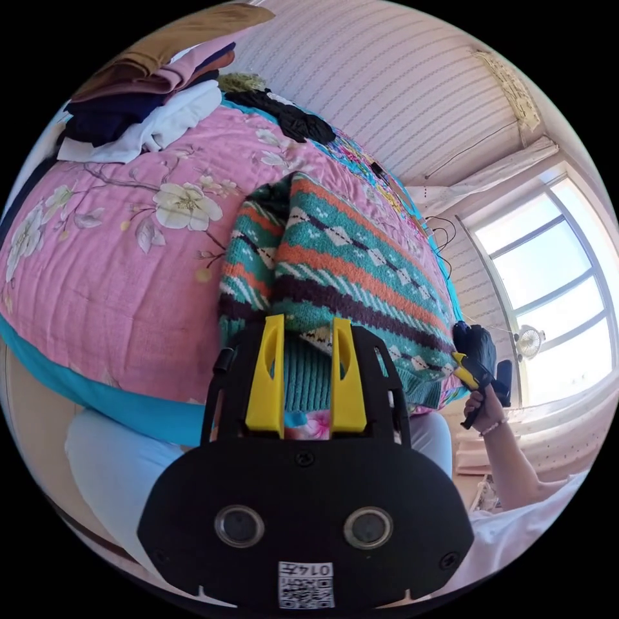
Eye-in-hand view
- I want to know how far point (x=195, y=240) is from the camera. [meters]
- 0.20 meters
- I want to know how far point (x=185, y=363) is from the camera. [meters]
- 0.17 meters
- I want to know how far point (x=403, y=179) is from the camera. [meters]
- 1.72 meters
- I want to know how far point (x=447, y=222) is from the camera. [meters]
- 1.79 meters
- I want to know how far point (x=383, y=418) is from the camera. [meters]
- 0.06 meters
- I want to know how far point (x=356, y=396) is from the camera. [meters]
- 0.07 meters
